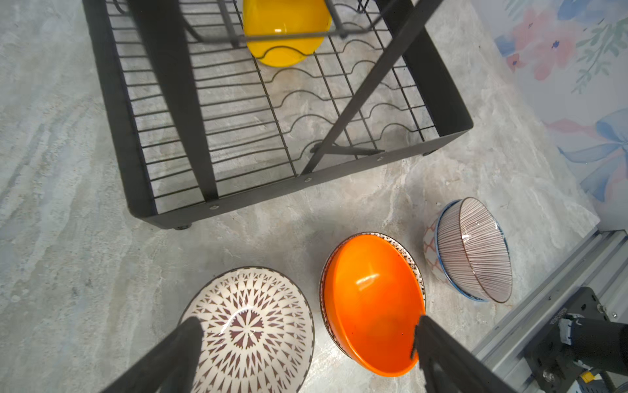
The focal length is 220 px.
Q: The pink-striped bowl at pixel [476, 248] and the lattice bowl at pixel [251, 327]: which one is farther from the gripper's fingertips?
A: the pink-striped bowl
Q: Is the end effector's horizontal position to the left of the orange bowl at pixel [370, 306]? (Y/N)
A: Y
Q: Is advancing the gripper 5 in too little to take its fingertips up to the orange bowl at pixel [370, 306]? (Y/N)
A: N
